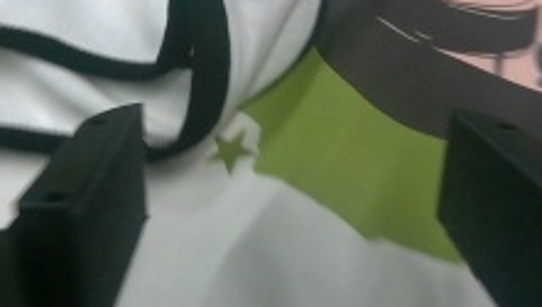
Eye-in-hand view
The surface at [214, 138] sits 14.2 cm from the camera.
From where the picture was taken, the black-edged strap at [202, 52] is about 12.7 cm away.
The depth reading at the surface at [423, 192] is 12.5 cm.
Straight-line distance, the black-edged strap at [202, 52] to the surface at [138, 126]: 3.8 cm.
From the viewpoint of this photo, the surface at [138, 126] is 9.6 cm away.
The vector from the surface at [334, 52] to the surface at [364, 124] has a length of 2.4 cm.
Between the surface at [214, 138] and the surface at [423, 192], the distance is 5.4 cm.
